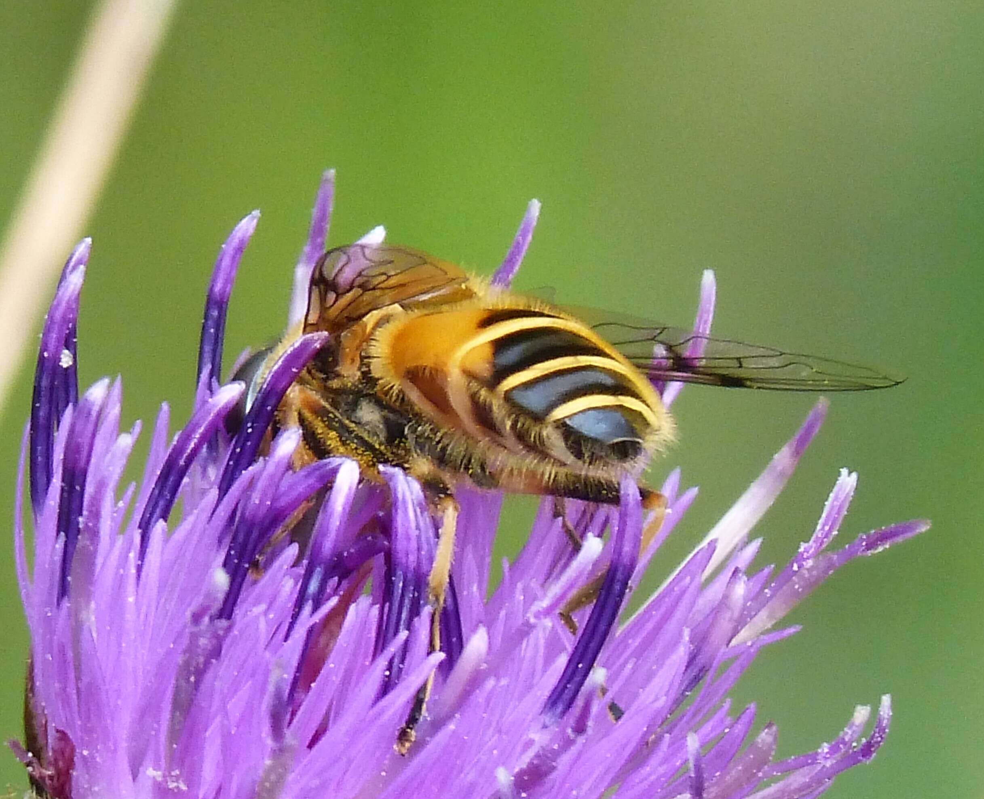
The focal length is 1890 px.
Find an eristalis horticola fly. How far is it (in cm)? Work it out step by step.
Position in the image: (497, 387)
Edge pixels: (241, 372), (896, 382)
Span in the image = sqrt((896 - 241)^2 + (382 - 372)^2) = 655 px
Real span: about 1.5 cm
Distance = focal length * real span / span in the image = 1890 * 1.5 / 655 = 4.3 cm
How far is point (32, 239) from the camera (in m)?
0.059
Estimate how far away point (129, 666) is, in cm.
4.1
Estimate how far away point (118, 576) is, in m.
0.041
